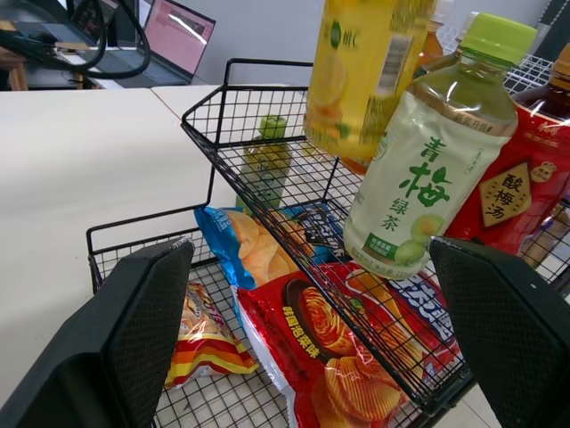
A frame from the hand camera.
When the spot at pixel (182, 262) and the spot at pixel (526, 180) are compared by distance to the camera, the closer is the spot at pixel (182, 262).
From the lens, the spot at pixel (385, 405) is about 10 inches away.
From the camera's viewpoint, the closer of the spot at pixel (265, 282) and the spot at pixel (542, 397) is the spot at pixel (542, 397).
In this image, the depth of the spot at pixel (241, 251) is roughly 13 inches.
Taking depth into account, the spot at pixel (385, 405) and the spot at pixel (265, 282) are 5 inches apart.
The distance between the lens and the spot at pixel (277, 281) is 12 inches.
